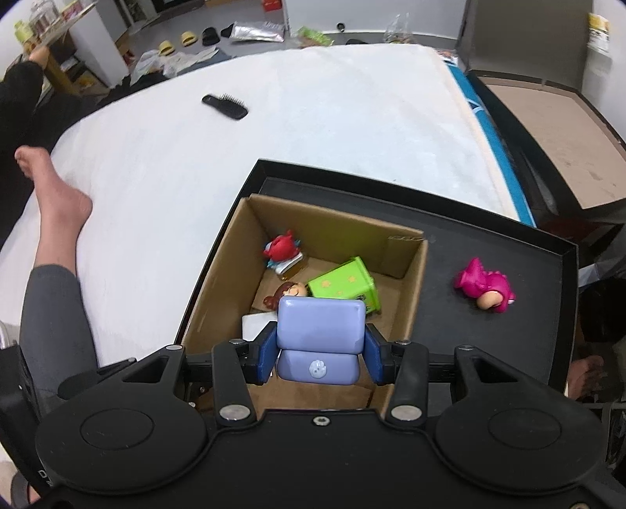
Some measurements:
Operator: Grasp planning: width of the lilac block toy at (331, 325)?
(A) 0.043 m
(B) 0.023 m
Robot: B
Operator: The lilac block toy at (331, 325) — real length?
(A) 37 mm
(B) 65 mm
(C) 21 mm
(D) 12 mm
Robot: A
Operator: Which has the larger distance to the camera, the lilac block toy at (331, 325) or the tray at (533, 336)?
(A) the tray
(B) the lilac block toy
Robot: A
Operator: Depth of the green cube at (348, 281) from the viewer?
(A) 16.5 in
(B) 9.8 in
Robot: B
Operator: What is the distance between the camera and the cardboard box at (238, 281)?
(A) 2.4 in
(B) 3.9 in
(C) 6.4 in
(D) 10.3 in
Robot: D
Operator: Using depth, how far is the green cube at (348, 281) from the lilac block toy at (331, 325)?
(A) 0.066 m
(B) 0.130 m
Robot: B
